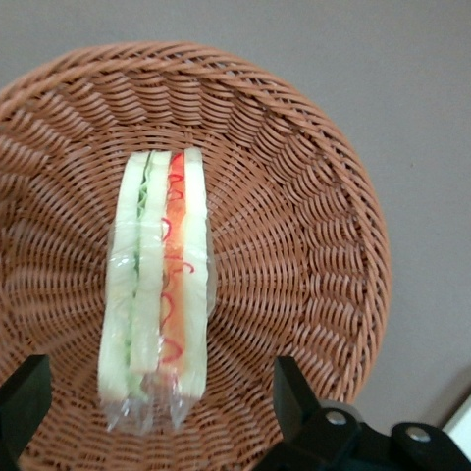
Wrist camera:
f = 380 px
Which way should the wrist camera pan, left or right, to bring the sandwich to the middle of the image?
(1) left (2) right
1
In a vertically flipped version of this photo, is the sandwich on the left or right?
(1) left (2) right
1
